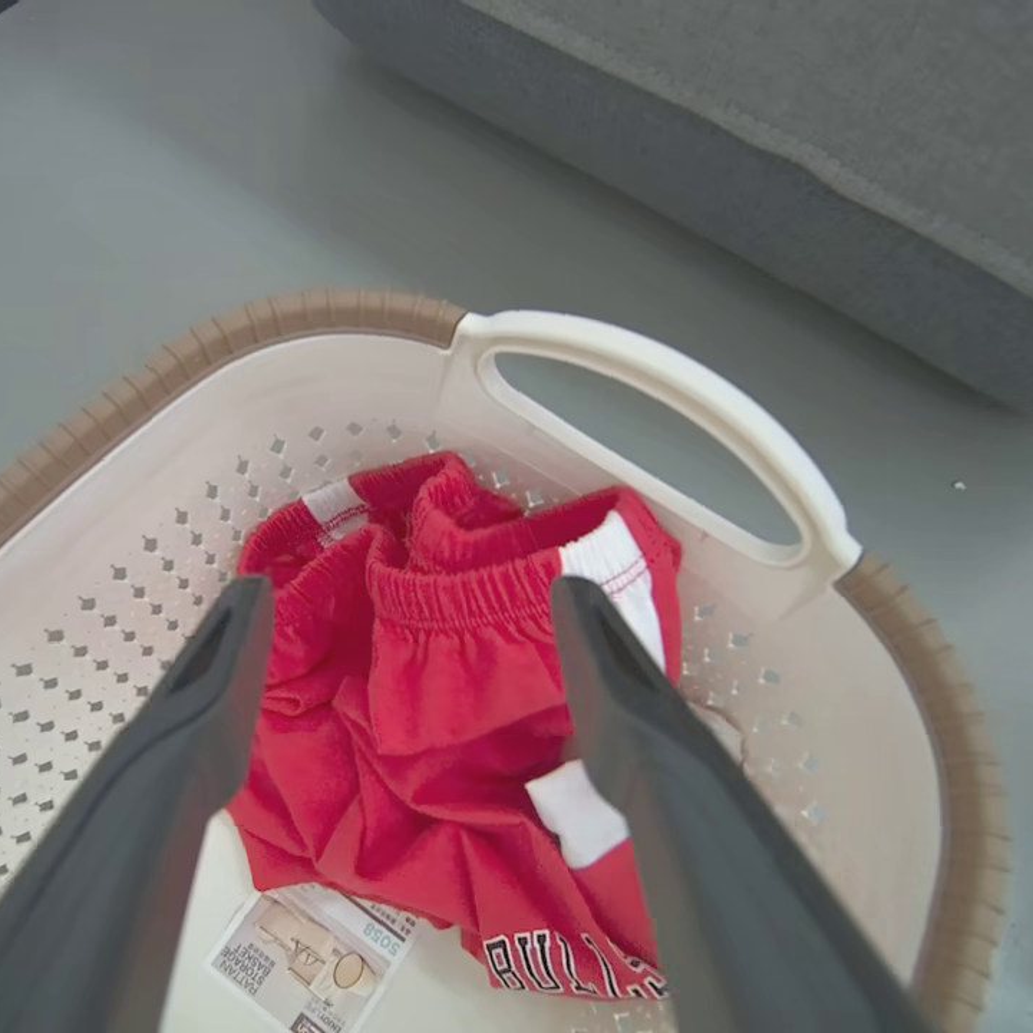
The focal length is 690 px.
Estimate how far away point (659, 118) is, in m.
0.30
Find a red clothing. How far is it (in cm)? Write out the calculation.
Pixel: (429, 716)
Endpoints: (443, 927), (467, 463)
Size in the image = √((467 − 443)² + (927 − 463)²) = 465 px
True size ≈ 15.1 cm
Depth = focal length × true size / size in the image = 690 × 15.1 / 465 = 22.4 cm
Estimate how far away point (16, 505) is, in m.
0.17
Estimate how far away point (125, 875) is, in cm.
6.1
